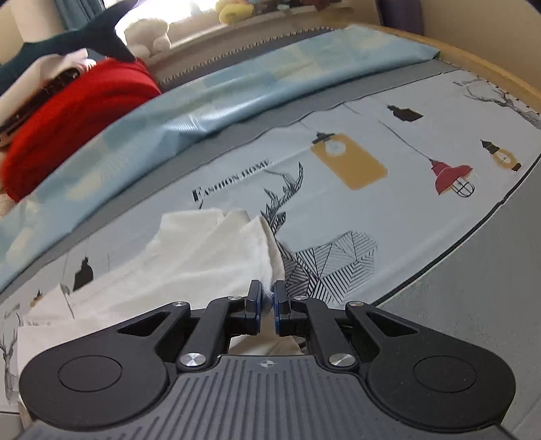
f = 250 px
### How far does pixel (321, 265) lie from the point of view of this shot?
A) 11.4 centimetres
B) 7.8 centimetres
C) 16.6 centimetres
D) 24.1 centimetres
D

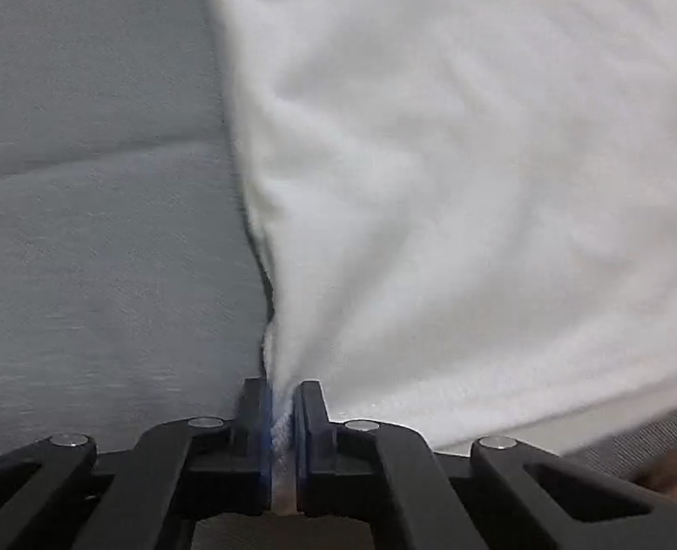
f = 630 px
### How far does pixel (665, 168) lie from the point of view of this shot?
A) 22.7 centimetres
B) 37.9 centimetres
A

